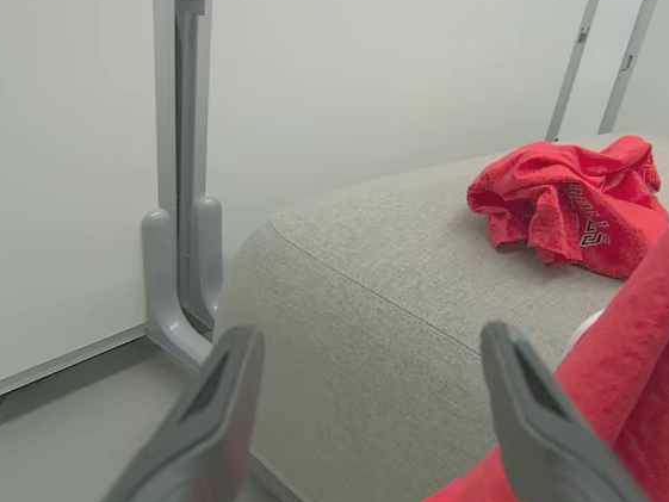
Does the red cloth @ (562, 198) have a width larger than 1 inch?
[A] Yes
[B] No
[A]
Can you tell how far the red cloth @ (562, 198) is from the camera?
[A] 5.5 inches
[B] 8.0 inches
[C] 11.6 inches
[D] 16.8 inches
[D]
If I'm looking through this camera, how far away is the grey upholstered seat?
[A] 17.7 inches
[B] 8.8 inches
[A]
